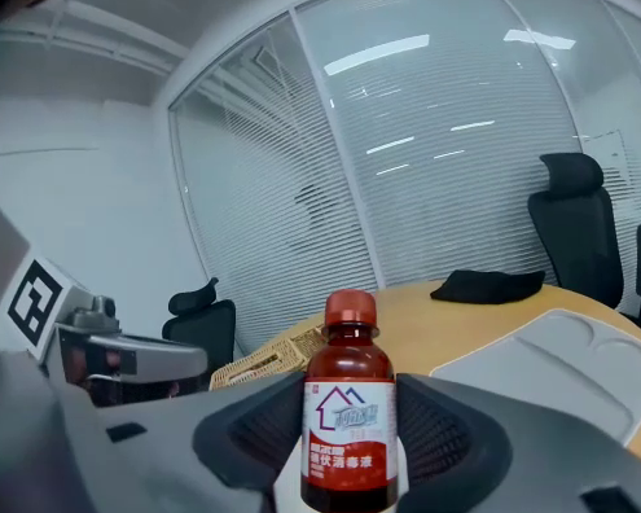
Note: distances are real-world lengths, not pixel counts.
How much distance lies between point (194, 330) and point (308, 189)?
871mm

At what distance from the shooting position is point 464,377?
0.160 meters

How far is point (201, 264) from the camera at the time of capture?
1.222 meters

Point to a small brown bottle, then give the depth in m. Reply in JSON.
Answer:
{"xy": [348, 420], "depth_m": 0.065}

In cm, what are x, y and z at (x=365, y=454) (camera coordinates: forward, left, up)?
(5.8, -1.5, -8.3)

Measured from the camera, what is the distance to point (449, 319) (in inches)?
15.68

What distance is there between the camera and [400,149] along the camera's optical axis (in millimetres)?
675

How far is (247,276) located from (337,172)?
0.728m

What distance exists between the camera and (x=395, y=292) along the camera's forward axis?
71.7 cm

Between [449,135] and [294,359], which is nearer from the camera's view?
[294,359]

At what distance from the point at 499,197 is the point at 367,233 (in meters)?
0.556

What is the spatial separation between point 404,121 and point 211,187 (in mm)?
1053

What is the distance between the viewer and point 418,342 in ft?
1.199

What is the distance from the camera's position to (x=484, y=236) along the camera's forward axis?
60.0 centimetres

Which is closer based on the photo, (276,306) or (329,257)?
(329,257)

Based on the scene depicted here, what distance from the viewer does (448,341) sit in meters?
0.326

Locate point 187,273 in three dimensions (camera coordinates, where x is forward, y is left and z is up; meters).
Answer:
(1.152, 0.846, -0.096)

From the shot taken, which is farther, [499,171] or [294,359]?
[499,171]
